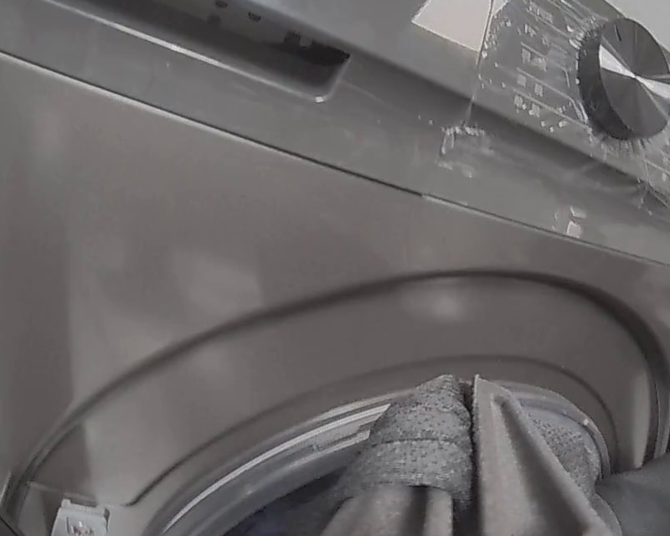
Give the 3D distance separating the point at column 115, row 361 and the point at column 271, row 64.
About 12.1 cm apart.
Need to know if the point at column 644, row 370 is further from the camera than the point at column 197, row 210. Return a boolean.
true
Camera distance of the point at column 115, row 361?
It's about 16.3 cm away.
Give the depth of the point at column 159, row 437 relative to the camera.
18.6 cm from the camera.
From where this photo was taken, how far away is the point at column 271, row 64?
Depth: 13.6 cm.
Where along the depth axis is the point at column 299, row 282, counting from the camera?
16.8 cm, roughly.
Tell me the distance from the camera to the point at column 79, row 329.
15.6 cm or so.
